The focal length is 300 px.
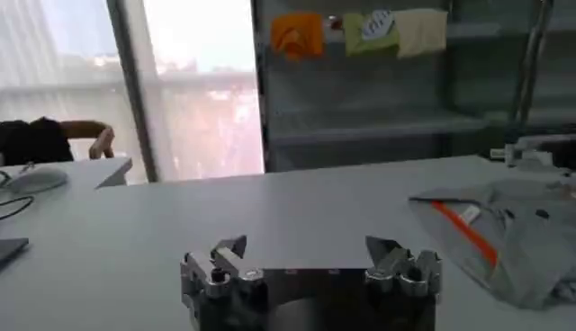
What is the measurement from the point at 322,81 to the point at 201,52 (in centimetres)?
67.1

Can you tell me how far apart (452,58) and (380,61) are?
0.344 meters

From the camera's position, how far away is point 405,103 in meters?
1.548

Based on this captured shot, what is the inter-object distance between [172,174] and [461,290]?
1.764 m

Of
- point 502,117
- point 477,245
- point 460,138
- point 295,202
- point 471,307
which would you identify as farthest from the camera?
point 460,138

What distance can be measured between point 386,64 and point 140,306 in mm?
1485

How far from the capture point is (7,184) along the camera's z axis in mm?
605

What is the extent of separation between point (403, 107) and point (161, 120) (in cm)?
132.5

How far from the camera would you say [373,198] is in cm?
49.3

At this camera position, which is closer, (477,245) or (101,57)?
(477,245)

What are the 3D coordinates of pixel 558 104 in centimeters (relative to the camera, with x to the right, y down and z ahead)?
(128.2, -30.7, 140.2)

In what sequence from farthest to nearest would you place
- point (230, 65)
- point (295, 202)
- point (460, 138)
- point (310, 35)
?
1. point (230, 65)
2. point (460, 138)
3. point (310, 35)
4. point (295, 202)

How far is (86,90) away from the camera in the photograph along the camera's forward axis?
164.9 cm

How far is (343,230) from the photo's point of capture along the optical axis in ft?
1.341

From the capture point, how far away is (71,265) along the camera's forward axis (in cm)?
36.6

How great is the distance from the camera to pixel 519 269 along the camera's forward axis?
294 millimetres

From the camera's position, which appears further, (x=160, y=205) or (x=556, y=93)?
(x=556, y=93)

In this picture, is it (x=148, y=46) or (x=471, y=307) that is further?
(x=148, y=46)

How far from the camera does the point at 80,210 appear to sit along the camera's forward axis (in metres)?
0.508

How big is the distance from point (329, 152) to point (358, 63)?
1.523 feet

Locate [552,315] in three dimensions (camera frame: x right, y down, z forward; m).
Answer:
(0.233, 0.129, 0.262)

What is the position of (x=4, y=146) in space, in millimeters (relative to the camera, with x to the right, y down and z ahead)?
(-1287, -105, 1337)

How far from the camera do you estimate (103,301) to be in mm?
307
